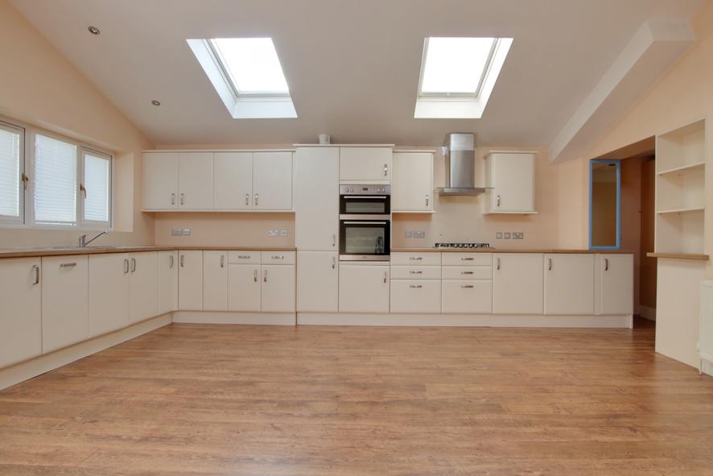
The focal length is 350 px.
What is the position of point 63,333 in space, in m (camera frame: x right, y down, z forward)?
(-2.24, 0.73, 2.79)

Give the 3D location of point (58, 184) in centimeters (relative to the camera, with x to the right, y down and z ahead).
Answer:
(-309, -56, 377)

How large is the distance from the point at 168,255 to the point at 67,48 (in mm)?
2240

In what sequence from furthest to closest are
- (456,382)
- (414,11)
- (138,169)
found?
(138,169) > (414,11) > (456,382)

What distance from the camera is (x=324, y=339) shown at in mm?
3627

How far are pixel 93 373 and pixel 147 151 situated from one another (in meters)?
2.98

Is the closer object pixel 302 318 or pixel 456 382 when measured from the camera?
pixel 456 382

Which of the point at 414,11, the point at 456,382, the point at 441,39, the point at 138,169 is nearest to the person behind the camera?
the point at 456,382

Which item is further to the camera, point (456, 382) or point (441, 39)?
point (441, 39)

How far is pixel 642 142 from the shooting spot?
3540 millimetres

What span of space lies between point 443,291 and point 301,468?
2.92 metres

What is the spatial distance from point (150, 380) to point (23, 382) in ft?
2.84

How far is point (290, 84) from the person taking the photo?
390cm

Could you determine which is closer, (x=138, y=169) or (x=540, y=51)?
(x=540, y=51)

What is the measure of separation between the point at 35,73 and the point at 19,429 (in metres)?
3.08

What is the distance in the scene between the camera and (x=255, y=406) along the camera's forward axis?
216cm

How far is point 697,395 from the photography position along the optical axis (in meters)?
2.30

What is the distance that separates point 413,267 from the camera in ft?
13.8

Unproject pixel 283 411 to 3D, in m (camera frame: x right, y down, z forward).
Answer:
(-0.42, 1.01, 2.09)

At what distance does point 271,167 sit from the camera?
179 inches

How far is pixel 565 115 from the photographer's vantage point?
415 cm

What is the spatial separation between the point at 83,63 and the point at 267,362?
3.54m

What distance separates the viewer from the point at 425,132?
178 inches
